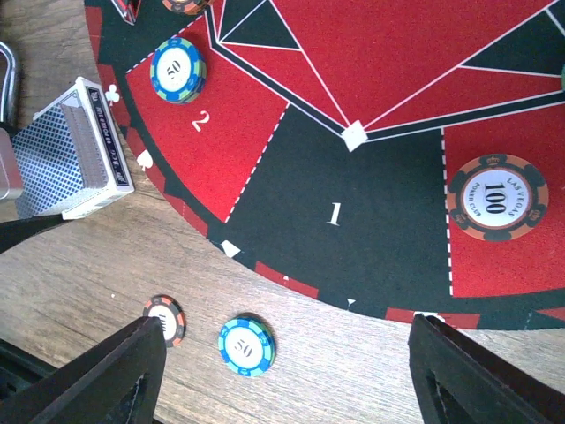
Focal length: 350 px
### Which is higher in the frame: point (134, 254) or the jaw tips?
Point (134, 254).

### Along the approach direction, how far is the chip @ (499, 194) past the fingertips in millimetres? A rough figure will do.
About 72 mm.

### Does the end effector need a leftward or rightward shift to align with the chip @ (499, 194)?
Right.

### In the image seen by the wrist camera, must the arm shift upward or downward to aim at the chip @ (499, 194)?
Up.

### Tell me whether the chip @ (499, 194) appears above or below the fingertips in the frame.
Above.

